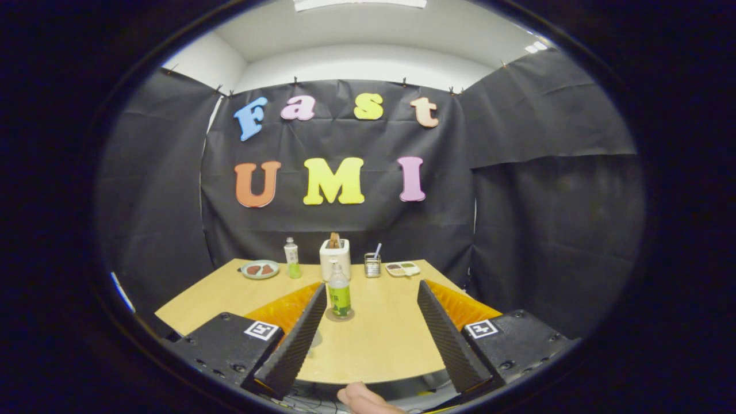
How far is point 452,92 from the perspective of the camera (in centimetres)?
103.1

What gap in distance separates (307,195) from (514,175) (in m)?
1.141

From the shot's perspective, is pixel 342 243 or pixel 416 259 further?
pixel 416 259

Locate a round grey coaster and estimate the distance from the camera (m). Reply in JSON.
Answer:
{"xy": [334, 318], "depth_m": 0.471}

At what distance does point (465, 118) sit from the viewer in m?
1.017

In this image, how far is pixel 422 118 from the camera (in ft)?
3.452

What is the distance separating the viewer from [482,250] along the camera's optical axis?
39.52 inches

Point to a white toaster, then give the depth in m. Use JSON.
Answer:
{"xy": [336, 259], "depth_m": 0.717}

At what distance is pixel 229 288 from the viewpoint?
1.710ft

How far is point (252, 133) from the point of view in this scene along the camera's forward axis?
3.018 feet

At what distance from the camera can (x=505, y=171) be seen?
0.794 meters

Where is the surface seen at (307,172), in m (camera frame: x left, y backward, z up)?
(0.380, -1.003, 0.251)

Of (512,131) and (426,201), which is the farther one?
(426,201)

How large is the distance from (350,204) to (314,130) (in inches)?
22.61

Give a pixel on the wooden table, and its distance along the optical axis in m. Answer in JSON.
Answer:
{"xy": [379, 345], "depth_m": 0.347}

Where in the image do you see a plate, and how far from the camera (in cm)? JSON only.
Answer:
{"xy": [259, 268], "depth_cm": 75.5}

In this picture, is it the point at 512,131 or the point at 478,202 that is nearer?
the point at 512,131

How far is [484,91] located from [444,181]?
0.787 meters

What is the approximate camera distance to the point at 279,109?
37.01 inches

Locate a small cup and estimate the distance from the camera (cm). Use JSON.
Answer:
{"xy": [372, 266], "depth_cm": 81.2}

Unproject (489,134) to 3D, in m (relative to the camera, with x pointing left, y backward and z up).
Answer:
(-0.684, -0.844, 0.515)

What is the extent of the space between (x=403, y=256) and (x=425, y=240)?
6.73 inches

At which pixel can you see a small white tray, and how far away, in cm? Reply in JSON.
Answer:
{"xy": [402, 268], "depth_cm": 85.4}
